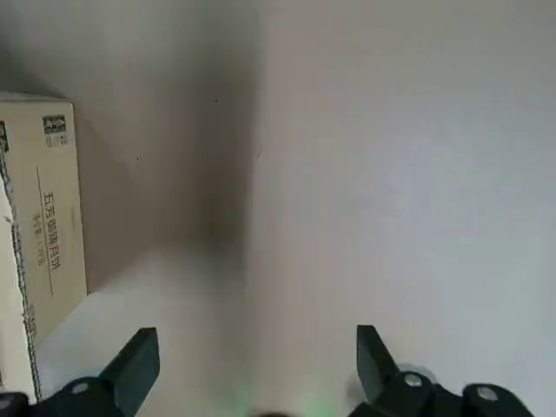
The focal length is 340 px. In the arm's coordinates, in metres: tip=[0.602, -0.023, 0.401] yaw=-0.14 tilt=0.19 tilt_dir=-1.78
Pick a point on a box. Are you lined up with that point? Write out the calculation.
Box: at (43, 201)
Going straight down, the gripper lands at: (277, 168)
Gap right in the image ≈ -0.312 m
Gap up in the image ≈ -0.023 m
Image right, in the arm's axes = (cos(yaw), sin(yaw)) = (cos(-0.14), sin(-0.14)) = (0.990, -0.140)
Image up, in the arm's axes = (-sin(yaw), cos(yaw)) = (0.140, 0.990)
Move = gap right × image right + gap up × image up = -0.312 × (0.990, -0.140) + (-0.023) × (0.140, 0.990) = (-0.312, 0.021) m
New position = tip + move = (0.602, -0.023) + (-0.312, 0.021) = (0.290, -0.002) m
Distance to move = √((-0.312)² + 0.021²) = 0.313 m
Lined up (within 0.02 m)? 0.313 ≥ 0.02, so no
